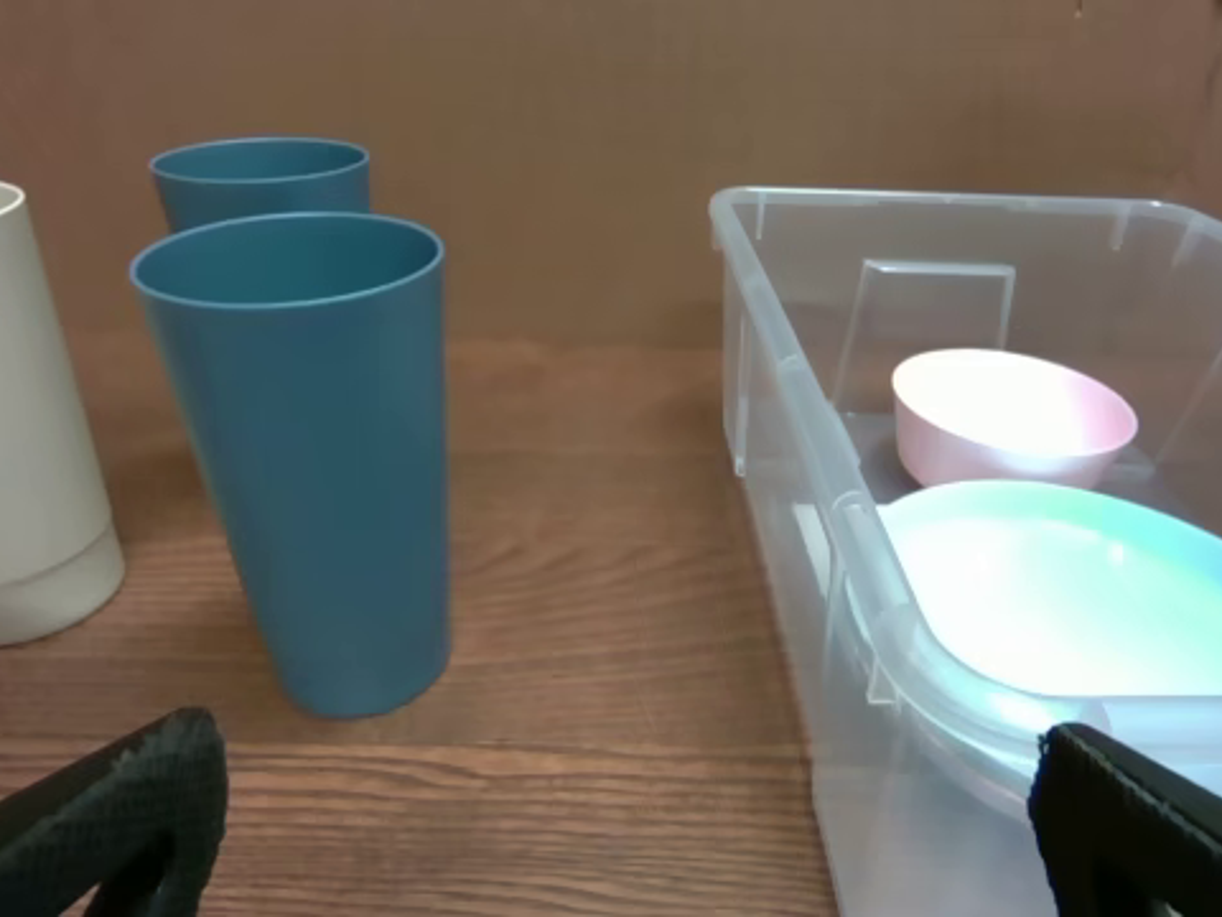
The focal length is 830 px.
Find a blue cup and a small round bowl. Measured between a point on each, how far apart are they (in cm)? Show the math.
Blue cup: pixel (314, 416), depth: about 23.0 cm
Small round bowl: pixel (1004, 416), depth: about 43.6 cm
Gap across the image: about 28.4 cm
Depth gap = 43.6 - 23.0 = 20.6 cm
Total distance = sqrt(gap across the image^2 + depth gap^2) = sqrt(28.4^2 + 20.6^2) = 35.1 cm
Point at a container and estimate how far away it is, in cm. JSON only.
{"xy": [1118, 289], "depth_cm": 44.8}
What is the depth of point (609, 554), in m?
0.40
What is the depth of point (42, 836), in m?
0.07
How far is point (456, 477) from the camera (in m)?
0.45
